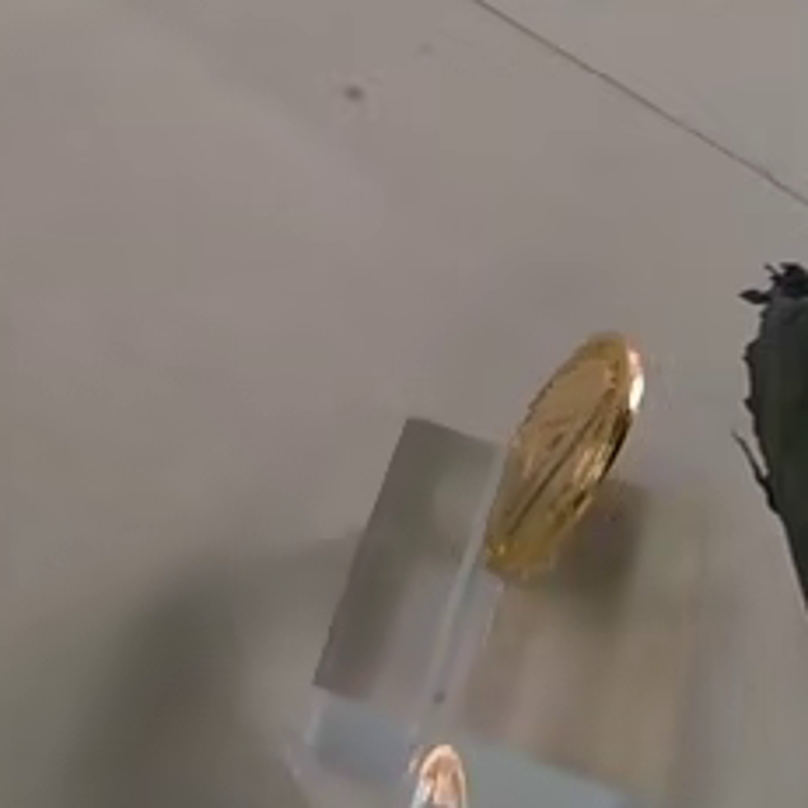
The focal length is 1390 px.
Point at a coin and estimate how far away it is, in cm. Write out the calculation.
Pixel: (568, 449)
Opposite edges: (500, 576), (619, 338)
Span in pixels = √((619 − 500)² + (576 − 338)²) = 266 px
True span ≈ 2.6 cm
Distance = focal length × true span ÷ span in pixels = 1390 × 2.6 ÷ 266 = 13.6 cm
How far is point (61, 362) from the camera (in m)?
0.15
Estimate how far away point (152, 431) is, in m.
0.15
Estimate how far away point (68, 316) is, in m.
0.16
